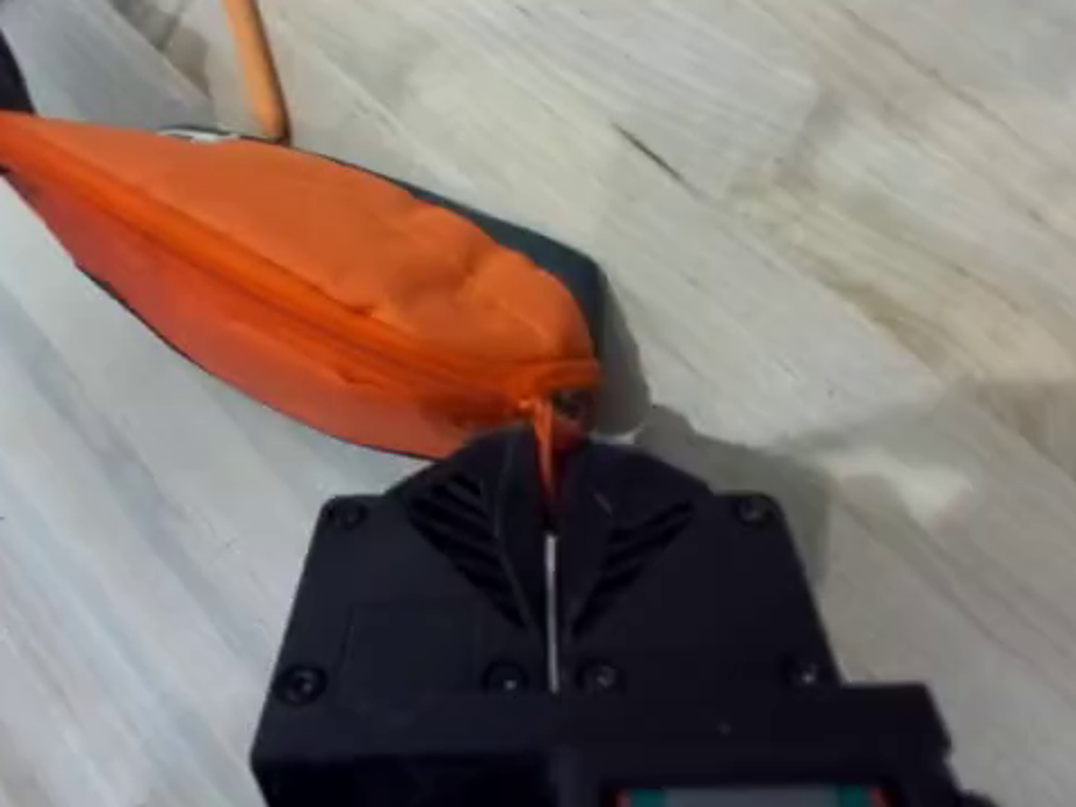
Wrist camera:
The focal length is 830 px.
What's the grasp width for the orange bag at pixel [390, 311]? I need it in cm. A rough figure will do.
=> 7 centimetres
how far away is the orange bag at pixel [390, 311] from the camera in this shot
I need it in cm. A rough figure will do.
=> 22 centimetres
